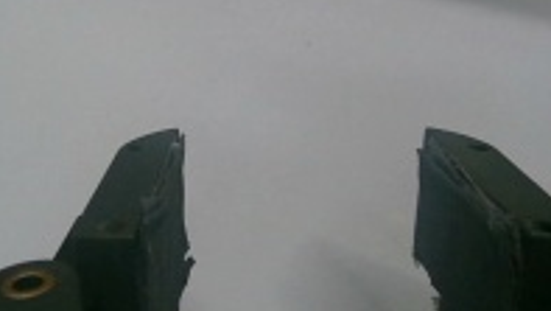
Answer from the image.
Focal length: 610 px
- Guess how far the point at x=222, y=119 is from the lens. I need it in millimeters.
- Close to 160 mm.
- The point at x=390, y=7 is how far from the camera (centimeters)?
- Around 18 cm.
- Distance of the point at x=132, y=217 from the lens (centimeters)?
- Somewhere near 7 cm.
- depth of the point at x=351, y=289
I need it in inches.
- Maybe 5 in.
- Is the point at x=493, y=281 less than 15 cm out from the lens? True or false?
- True.
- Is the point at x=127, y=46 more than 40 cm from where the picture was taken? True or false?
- False.
